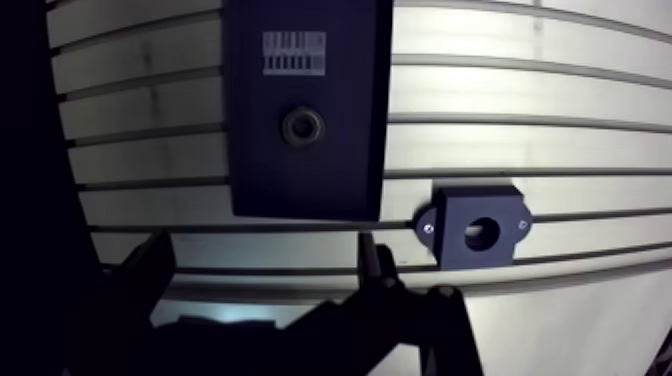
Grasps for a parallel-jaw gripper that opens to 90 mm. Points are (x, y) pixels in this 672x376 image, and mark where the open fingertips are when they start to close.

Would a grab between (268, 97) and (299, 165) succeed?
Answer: No

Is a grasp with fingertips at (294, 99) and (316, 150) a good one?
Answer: Yes

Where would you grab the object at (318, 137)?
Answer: [[264, 144], [343, 107]]

